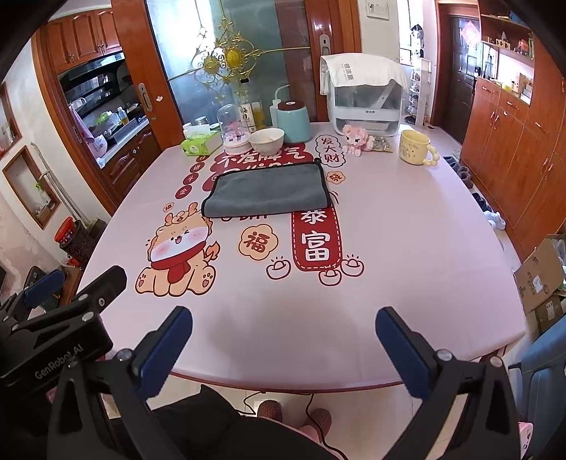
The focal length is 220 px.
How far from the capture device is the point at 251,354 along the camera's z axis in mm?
295

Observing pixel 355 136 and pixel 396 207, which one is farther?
pixel 355 136

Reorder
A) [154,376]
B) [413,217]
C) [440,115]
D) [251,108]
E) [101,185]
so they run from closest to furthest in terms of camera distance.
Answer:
1. [154,376]
2. [413,217]
3. [251,108]
4. [101,185]
5. [440,115]

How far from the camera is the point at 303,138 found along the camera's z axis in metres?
0.69

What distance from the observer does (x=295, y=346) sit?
0.30m

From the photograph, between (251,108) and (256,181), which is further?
(251,108)

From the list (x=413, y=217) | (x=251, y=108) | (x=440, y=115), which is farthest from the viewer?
(x=440, y=115)

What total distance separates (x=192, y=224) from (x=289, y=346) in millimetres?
368

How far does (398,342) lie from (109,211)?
1788mm

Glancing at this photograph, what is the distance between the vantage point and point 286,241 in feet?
1.42

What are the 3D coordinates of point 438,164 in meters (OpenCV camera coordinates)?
(0.505, -0.223, 0.555)

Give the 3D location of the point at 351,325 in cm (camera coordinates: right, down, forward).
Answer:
(10.7, 14.7, 30.6)

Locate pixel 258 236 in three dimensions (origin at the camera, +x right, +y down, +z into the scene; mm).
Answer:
(-50, 13, 451)

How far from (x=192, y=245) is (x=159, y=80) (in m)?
0.80

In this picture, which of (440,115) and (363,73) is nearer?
(363,73)

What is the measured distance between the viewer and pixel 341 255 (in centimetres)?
39.3

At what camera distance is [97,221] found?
125.9 centimetres

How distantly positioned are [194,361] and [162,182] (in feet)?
2.05

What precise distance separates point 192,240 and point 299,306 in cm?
28.8

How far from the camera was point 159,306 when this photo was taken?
36.7 centimetres

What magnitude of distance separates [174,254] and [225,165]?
13.87 inches

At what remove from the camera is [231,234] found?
465 millimetres

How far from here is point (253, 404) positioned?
30.38 inches
